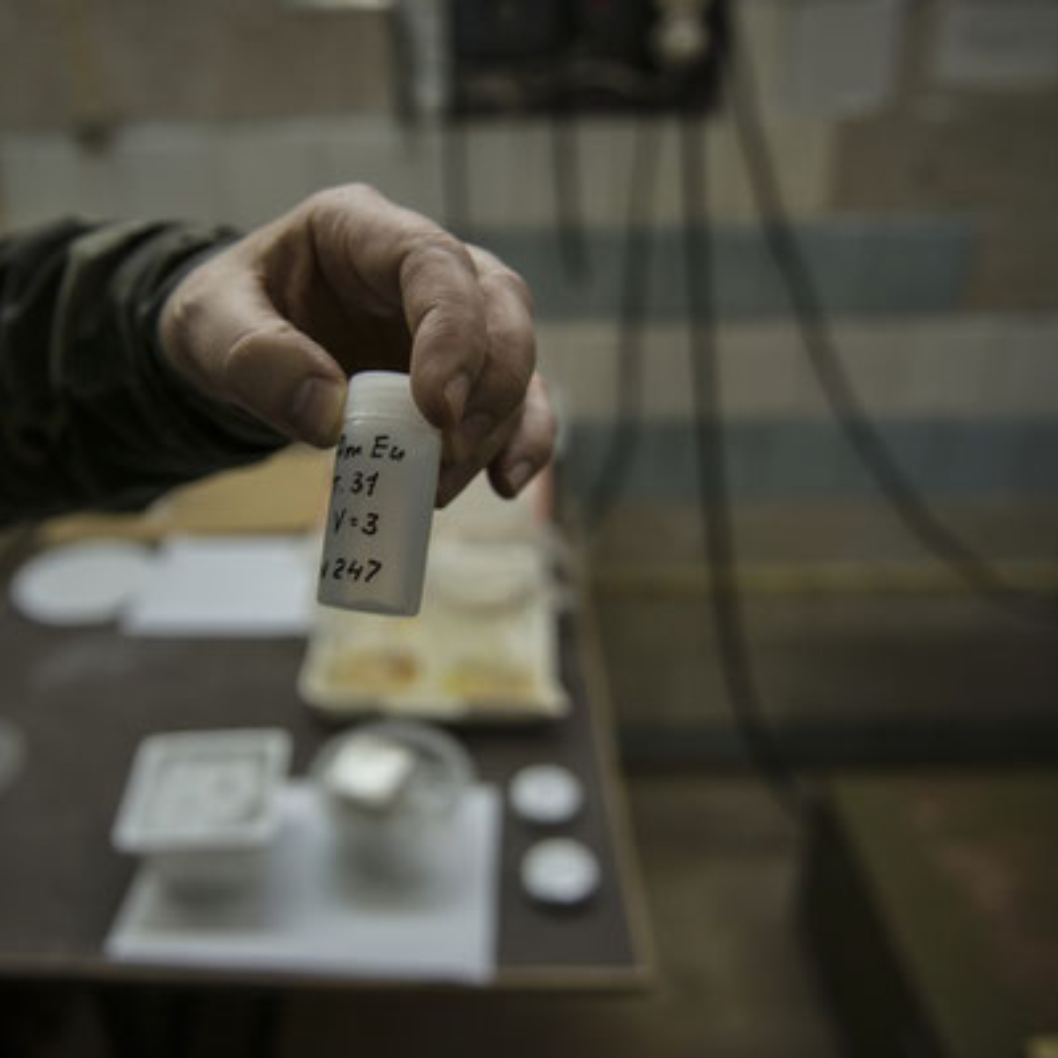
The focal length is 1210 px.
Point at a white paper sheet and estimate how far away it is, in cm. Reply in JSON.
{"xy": [326, 911], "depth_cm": 88.0}
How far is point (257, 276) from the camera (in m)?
0.51
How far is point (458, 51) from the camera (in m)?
1.30
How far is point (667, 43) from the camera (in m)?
1.27
